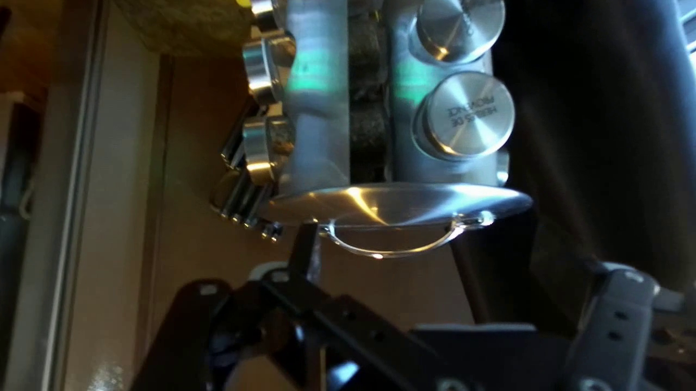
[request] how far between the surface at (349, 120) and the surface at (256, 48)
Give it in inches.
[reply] 3.0 in
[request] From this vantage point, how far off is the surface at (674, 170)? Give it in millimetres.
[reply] 281 mm
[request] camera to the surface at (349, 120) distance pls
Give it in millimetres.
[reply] 244 mm
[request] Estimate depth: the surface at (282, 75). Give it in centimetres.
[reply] 26.6 cm
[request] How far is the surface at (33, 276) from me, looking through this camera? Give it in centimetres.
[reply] 64.4 cm
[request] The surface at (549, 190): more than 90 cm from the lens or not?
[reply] nope
